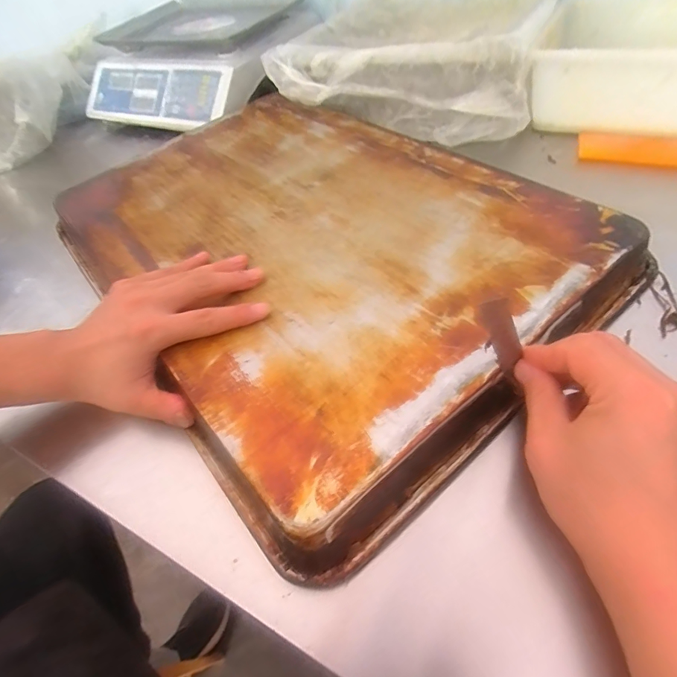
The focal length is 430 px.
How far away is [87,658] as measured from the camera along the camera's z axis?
1.562 feet

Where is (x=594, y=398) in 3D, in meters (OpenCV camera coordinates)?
(0.131, 0.031, 0.220)

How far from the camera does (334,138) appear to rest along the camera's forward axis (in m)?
0.54

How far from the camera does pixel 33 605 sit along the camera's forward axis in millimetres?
519

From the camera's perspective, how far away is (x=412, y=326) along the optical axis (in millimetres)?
320

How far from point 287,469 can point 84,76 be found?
1019 millimetres

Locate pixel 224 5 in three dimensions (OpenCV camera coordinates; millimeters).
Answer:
(-223, -651, 843)

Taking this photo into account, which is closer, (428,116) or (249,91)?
(428,116)

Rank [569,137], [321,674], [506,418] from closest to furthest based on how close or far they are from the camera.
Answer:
[506,418], [569,137], [321,674]

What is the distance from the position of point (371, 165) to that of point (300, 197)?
0.09 meters

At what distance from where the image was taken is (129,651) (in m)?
0.49

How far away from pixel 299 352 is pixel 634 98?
486mm

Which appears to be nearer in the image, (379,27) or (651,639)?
(651,639)

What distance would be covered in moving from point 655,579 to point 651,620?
0.02 metres

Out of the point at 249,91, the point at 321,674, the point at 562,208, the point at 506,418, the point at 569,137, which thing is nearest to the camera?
the point at 506,418

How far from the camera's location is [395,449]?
26.1cm

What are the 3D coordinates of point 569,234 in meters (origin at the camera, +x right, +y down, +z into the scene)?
(0.192, -0.086, 0.357)

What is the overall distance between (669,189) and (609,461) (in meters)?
0.38

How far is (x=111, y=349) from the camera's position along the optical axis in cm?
33.6

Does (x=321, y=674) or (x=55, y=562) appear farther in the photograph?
(x=321, y=674)

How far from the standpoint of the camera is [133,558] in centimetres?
110.6

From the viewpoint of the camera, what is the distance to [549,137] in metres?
0.54

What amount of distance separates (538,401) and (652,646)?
12.2cm
